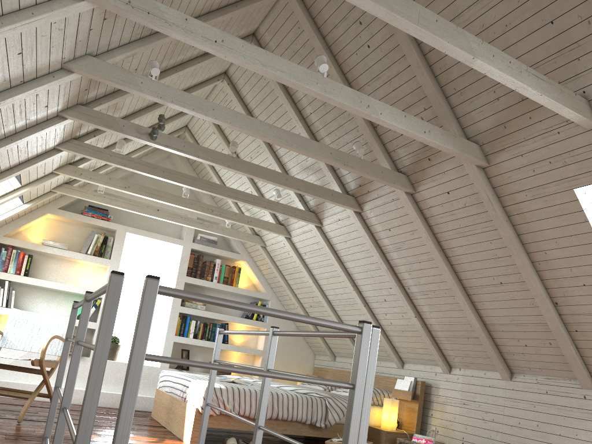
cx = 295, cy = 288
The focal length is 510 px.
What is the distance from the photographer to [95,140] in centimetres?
386

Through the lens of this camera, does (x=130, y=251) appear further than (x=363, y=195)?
Yes

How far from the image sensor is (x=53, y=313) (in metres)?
5.10

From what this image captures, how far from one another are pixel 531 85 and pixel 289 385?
310 centimetres

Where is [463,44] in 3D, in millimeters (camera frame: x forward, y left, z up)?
(1862, -613, 893)

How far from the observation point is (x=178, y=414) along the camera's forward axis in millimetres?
4004

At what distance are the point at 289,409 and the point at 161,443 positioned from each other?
0.98 metres

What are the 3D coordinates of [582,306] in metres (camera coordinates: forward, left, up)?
(2.82, -1.59, -0.10)

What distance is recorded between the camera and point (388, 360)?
16.0 ft

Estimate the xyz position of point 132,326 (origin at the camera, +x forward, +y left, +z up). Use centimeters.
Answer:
(559, 180, -42)

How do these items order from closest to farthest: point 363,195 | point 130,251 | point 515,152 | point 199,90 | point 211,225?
point 515,152 → point 363,195 → point 199,90 → point 211,225 → point 130,251

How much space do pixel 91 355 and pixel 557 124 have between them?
14.6 feet

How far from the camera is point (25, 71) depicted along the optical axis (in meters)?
2.24

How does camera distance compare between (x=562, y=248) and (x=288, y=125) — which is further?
(x=288, y=125)

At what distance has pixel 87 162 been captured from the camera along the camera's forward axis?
4150 millimetres

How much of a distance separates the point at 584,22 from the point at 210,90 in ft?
10.1

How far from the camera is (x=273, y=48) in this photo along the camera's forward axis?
3494 mm

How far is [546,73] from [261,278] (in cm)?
408

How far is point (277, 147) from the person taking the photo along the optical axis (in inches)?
164

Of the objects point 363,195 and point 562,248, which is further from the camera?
point 363,195

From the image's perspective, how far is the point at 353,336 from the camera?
5.64ft

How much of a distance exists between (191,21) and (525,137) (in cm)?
164

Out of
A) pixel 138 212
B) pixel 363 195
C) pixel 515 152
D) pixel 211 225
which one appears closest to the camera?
pixel 515 152
